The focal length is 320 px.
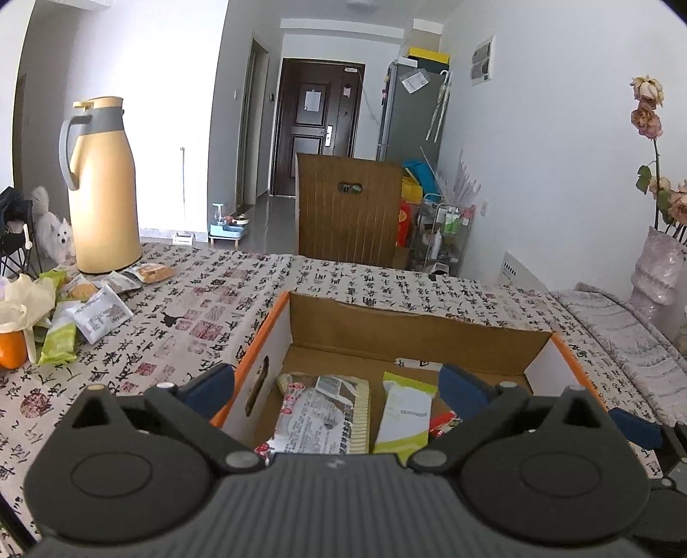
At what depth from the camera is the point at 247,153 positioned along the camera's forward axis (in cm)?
356.3

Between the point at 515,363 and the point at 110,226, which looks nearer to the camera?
the point at 515,363

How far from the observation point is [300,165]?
1.018m

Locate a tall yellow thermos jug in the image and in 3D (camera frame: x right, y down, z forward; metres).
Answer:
[103,192], at (-0.389, -0.157, 0.413)

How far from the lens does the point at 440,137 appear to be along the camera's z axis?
265.4 centimetres

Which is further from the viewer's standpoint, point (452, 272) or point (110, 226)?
point (452, 272)

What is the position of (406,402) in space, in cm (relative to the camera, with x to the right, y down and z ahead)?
(6.3, 10.6, 27.7)

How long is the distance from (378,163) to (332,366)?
93.7 cm

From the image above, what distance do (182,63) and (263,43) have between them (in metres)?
1.462

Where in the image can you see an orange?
(10,349)

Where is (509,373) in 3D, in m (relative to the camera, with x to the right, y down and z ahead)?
(0.217, 0.110, 0.356)

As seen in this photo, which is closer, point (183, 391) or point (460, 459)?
point (460, 459)

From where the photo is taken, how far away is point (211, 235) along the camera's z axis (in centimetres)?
265.1

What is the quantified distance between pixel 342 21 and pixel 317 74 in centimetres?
90.9

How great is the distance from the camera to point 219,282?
49.0 cm

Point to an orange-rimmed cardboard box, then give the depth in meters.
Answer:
(421, 330), 0.344 meters

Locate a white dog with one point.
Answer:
(54,236)

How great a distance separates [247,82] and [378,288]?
11.028ft

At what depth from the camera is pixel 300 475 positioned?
0.054 metres

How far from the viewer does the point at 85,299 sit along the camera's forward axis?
34.7 cm

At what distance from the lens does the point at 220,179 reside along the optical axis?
275.3 cm
